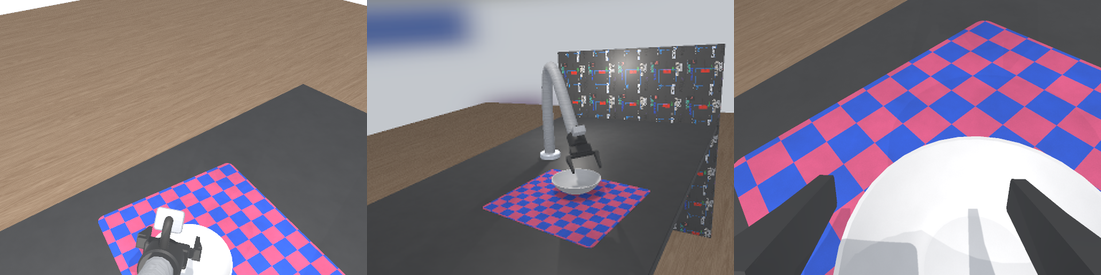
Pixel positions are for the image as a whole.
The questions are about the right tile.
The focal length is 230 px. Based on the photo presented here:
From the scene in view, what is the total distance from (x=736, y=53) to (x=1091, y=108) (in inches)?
85.40

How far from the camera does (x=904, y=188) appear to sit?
0.176 m

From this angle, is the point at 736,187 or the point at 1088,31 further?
the point at 1088,31

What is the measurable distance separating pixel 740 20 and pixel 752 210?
2.521 m

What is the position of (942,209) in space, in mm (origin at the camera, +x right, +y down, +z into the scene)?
(20, 57, 184)

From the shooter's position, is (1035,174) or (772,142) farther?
(772,142)

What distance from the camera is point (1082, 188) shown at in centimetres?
15.1

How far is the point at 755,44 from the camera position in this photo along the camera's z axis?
174.7 cm

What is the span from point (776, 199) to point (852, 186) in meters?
0.068

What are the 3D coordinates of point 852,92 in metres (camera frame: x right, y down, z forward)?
(-0.080, -0.055, 0.285)

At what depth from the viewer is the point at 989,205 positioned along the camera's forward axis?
0.183 metres

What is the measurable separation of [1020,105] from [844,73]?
222 millimetres

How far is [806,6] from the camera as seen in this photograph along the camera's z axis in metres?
2.062

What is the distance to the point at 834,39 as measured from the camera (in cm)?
169.3

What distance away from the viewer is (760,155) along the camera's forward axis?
0.780 feet

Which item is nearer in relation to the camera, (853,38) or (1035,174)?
(1035,174)

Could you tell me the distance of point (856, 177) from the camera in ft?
0.701
